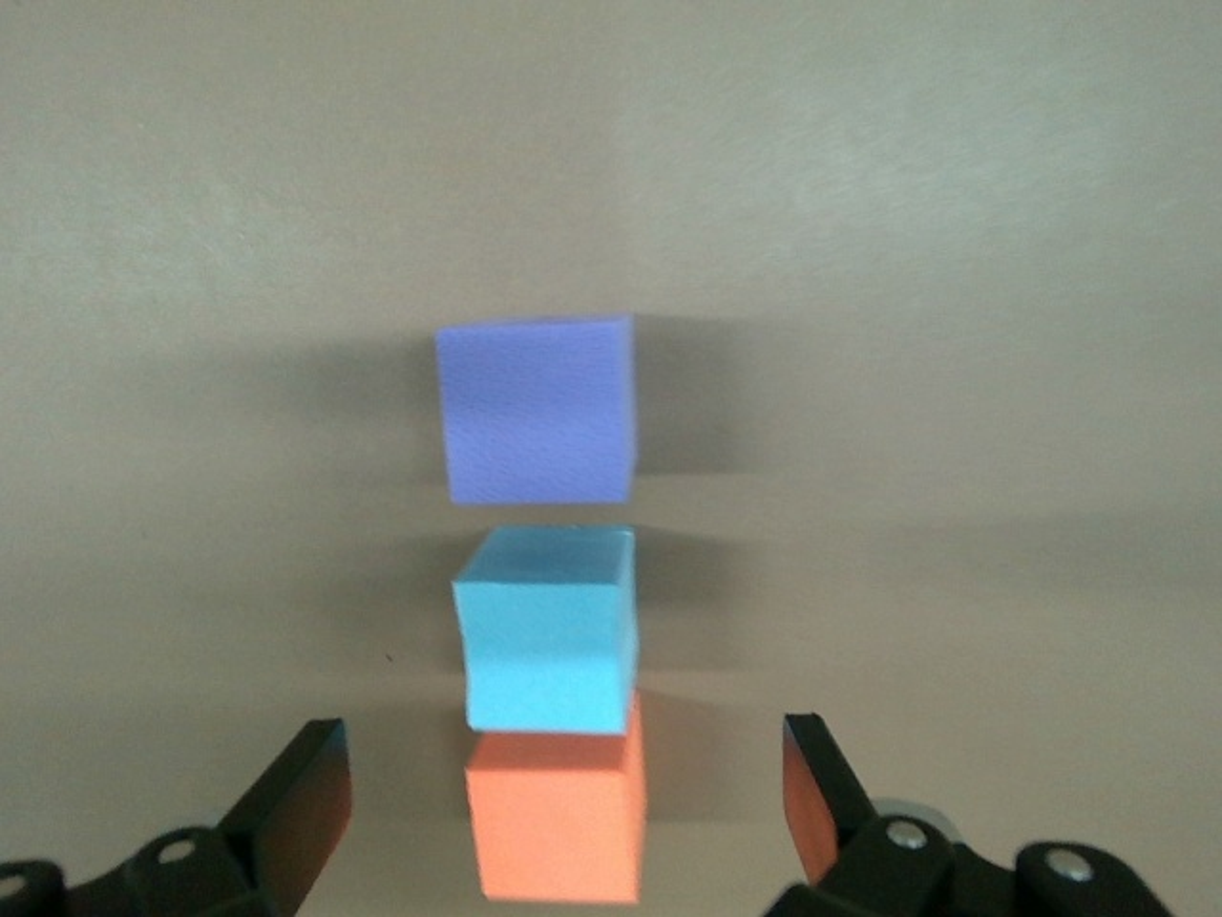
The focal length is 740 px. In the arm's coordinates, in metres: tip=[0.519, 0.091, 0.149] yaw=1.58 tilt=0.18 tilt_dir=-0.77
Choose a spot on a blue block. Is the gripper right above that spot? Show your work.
Blue block: at (545, 593)
Where the gripper would land: (615, 567)
Error right in the image ≈ -0.023 m
Error up in the image ≈ -0.005 m
Image right, in the arm's axes = (cos(yaw), sin(yaw)) = (cos(1.58), sin(1.58)) = (-0.009, 1.000)
Image up, in the arm's axes = (-sin(yaw), cos(yaw)) = (-1.000, -0.009)
Move = error right × image right + error up × image up = -0.023 × (-0.009, 1.000) + (-0.005) × (-1.000, -0.009) = (0.005, -0.023) m
New position = tip + move = (0.519, 0.091) + (0.005, -0.023) = (0.524, 0.068) m
Length of the move = √(0.005² + (-0.023)²) = 0.024 m
Lined up (within 0.02 m)? 0.024 ≥ 0.02, so no
